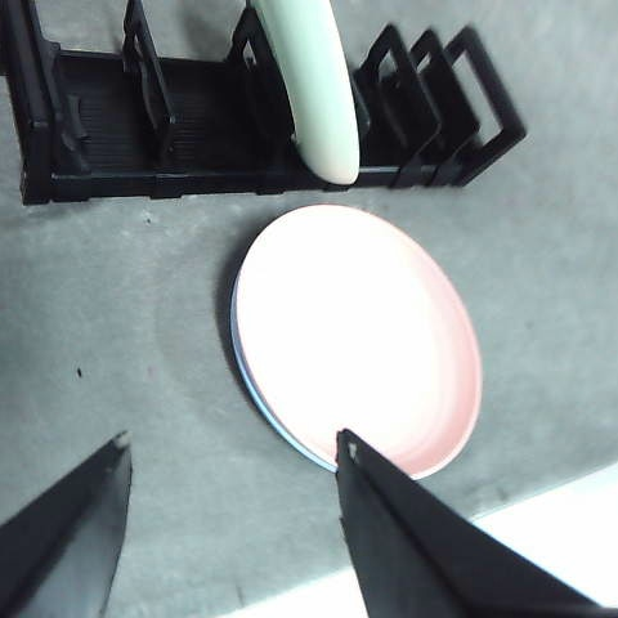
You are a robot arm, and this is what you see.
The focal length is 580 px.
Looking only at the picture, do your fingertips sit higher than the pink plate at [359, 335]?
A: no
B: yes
A: no
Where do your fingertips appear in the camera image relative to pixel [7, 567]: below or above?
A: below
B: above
B: above
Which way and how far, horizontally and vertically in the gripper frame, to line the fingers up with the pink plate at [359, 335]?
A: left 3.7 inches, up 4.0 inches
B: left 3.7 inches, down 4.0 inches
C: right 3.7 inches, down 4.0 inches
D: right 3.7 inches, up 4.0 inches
C: right 3.7 inches, down 4.0 inches
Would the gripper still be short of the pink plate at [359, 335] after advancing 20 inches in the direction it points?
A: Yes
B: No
B: No
